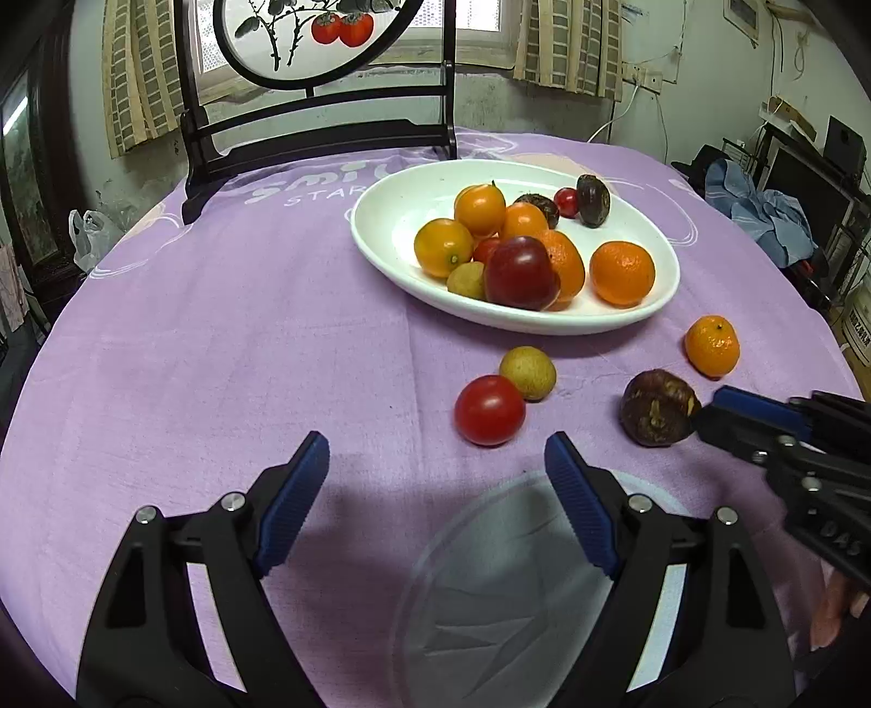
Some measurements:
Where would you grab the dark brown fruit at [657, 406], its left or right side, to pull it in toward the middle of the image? left
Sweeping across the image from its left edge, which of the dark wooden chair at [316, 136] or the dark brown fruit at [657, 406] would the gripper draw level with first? the dark wooden chair
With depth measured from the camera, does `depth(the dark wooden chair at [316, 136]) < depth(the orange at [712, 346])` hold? no
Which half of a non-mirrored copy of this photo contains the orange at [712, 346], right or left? right
